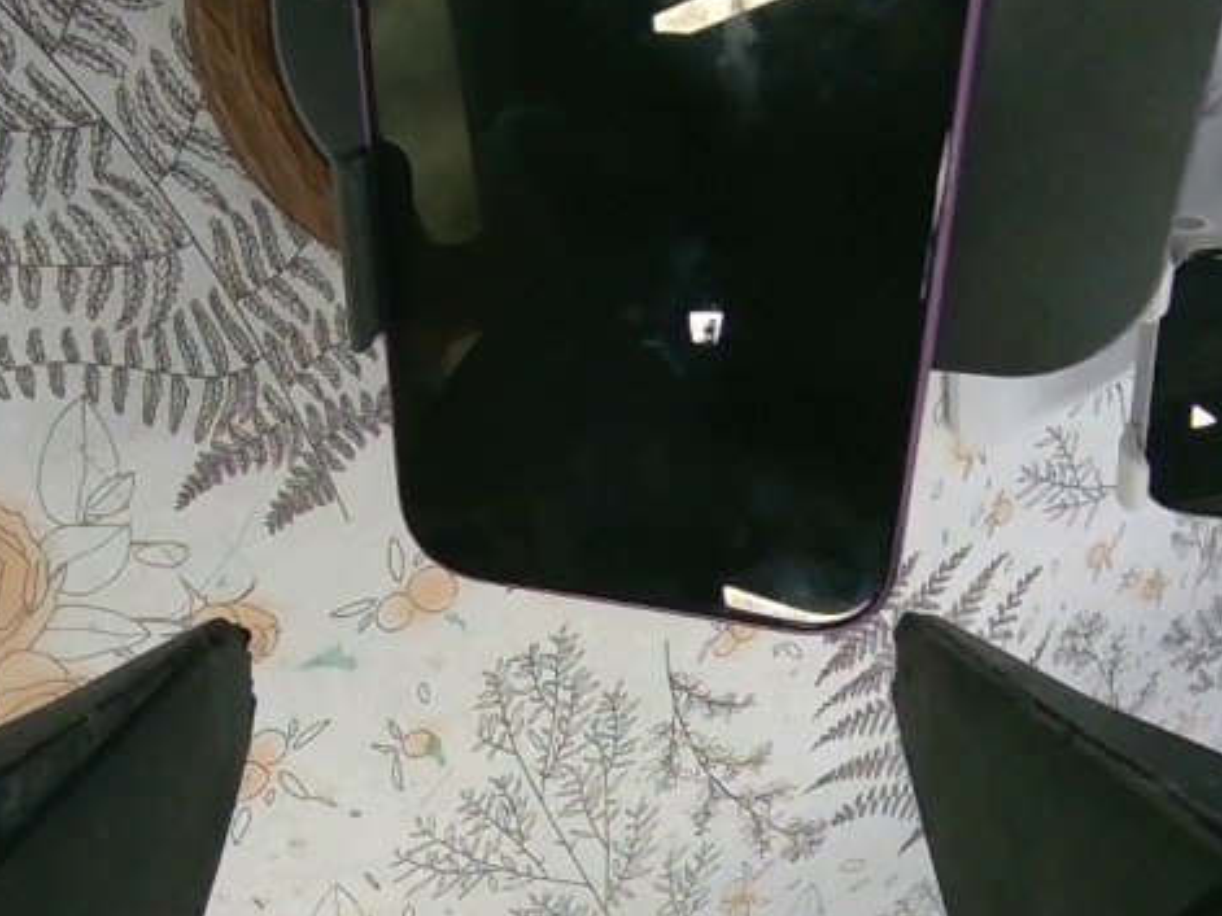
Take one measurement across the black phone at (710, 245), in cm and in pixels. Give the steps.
Real size ≈ 6.8 cm
Edge pixels: (372, 245), (932, 245)
Apparent size = 932 - 372 = 560 px
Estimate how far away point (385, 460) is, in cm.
23.3
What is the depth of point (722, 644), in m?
0.304
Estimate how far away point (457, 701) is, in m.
0.271
